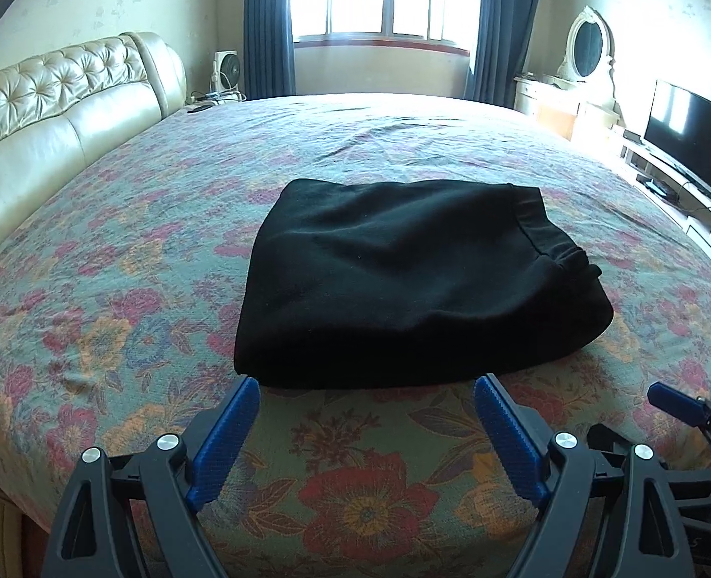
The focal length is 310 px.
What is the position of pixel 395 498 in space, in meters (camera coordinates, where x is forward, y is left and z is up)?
(0.137, -0.021, -0.113)

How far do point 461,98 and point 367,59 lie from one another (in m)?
1.075

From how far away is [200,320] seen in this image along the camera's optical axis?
237 mm

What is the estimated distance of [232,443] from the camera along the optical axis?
3.29 inches

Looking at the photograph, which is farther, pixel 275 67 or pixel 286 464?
pixel 275 67

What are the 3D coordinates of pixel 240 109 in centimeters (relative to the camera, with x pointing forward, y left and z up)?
(113.1, 51.8, 80.0)

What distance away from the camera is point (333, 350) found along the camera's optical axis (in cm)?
16.4

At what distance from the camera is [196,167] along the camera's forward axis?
0.559m

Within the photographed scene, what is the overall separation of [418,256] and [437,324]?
0.062m

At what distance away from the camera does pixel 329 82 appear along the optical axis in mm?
2638

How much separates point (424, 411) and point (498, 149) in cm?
73.1

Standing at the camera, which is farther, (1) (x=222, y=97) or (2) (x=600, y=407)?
(1) (x=222, y=97)

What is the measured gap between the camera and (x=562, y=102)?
5.662 ft

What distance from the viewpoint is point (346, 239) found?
217mm

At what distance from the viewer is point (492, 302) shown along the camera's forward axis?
178 millimetres

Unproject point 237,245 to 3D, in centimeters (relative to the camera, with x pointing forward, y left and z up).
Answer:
(32.3, 13.2, 4.8)

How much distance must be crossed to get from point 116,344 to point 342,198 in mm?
253

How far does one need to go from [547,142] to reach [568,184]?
1.556ft

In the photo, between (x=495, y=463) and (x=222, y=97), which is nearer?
(x=495, y=463)

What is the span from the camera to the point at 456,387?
18.8cm

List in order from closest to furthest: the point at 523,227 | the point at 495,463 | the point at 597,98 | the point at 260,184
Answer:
the point at 495,463 → the point at 523,227 → the point at 260,184 → the point at 597,98

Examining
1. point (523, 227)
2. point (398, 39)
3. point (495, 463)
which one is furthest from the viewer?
point (398, 39)

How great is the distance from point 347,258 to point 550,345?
159 millimetres
